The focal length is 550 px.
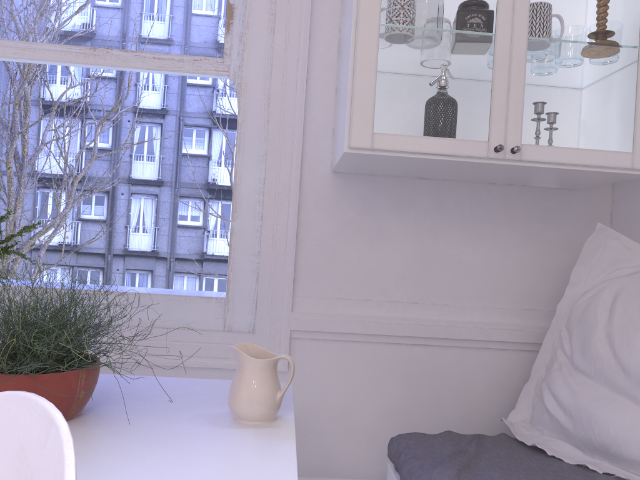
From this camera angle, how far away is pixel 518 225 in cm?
183

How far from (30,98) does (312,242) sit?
2.39m

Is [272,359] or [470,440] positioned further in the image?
[470,440]

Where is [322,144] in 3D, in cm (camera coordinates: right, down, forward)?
(1, -31, 179)

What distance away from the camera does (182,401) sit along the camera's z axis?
1.27m

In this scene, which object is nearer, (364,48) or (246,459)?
(246,459)

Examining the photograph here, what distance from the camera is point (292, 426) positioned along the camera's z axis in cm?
114

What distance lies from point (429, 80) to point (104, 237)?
14.0 feet

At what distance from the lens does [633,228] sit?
173 cm

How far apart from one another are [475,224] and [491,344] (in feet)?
1.30

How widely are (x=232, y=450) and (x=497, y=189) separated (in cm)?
124

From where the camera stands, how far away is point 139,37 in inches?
74.7

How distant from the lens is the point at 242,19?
191 centimetres

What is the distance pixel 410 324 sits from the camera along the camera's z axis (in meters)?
1.78

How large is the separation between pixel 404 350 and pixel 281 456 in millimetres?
890

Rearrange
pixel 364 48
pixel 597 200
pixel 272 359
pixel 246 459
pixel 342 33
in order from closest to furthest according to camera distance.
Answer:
pixel 246 459, pixel 272 359, pixel 364 48, pixel 342 33, pixel 597 200

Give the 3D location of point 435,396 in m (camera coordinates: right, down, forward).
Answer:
(0.38, 0.51, 1.81)

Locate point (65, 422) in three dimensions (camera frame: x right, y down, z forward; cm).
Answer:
(-21, 15, 46)

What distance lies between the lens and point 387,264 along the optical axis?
1799 millimetres

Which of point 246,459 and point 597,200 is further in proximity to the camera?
point 597,200

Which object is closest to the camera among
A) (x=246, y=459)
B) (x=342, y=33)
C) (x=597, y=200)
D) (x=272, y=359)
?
(x=246, y=459)

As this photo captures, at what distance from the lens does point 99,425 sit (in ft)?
3.53

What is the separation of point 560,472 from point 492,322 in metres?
0.55
